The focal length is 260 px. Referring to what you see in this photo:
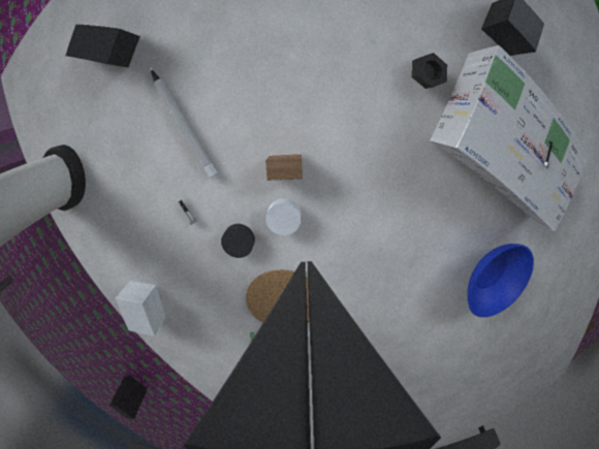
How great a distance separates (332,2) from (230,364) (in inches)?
20.11

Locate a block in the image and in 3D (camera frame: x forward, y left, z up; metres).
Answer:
[284, 167], at (0.229, 0.013, 0.050)

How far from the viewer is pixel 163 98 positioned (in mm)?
219

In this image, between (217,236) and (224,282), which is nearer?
(217,236)

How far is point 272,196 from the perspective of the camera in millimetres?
270

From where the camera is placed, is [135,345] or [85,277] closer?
[85,277]

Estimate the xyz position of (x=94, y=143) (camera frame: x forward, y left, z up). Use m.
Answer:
(0.243, 0.252, 0.099)

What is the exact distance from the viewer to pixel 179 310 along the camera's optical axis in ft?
1.108

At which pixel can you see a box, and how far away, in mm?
(511, 135), 183 mm

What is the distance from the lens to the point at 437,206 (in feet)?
0.888

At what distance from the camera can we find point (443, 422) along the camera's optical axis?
20.56 inches

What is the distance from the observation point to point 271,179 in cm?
23.3

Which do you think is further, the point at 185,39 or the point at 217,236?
the point at 217,236

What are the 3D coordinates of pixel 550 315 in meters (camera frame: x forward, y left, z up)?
(0.359, -0.548, -0.197)

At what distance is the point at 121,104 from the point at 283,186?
0.694 feet

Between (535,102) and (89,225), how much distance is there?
558 mm

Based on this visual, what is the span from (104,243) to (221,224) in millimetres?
188

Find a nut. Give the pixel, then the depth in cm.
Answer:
(436,66), 20.3 cm

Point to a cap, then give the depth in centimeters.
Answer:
(283, 217), 26.2 centimeters

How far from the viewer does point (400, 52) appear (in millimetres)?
207

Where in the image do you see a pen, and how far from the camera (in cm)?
(183, 125), 23.1 cm

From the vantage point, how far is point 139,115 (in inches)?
9.17

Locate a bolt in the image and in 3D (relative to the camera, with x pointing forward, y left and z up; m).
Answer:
(187, 213), at (0.270, 0.123, 0.013)
